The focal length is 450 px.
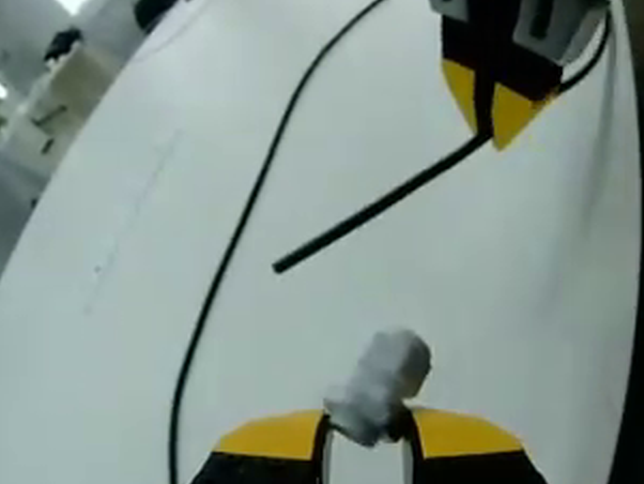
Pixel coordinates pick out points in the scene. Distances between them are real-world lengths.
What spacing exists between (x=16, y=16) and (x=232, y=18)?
12.380 feet

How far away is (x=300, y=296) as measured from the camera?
334 mm

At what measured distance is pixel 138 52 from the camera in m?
1.13

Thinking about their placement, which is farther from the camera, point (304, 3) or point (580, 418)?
point (304, 3)

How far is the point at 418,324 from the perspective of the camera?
0.27 meters

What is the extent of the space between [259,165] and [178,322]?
0.17 metres

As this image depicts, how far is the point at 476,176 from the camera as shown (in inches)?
11.63

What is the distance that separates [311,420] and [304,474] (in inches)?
1.05

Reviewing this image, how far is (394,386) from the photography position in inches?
4.47

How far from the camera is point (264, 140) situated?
0.47 meters

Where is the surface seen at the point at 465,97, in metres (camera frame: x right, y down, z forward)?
(0.067, -0.068, 0.200)

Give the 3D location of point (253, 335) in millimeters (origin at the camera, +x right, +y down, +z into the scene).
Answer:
(-53, 72, 343)

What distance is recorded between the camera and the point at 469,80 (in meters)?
0.19

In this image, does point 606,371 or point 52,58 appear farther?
point 52,58

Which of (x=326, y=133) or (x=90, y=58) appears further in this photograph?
(x=90, y=58)

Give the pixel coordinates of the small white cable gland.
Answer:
(379, 380)

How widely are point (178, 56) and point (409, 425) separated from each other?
902 mm

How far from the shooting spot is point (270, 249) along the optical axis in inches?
14.89
